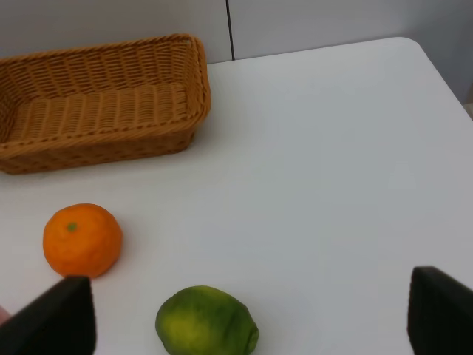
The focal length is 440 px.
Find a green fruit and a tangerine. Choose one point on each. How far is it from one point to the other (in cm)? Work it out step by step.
Green fruit: pixel (208, 322), depth ≈ 33.0 cm
Tangerine: pixel (82, 239), depth ≈ 40.8 cm
Gap in the image plane ≈ 12.9 cm
Depth gap = 40.8 - 33.0 = 7.8 cm
Straight-line distance = √(gap in the image plane² + depth gap²) = √(12.9² + 7.8²) = 15.1 cm
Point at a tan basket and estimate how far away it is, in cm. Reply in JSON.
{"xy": [104, 111], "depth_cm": 61.0}
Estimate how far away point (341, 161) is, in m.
0.506
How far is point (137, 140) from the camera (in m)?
0.500
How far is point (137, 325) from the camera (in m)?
0.396
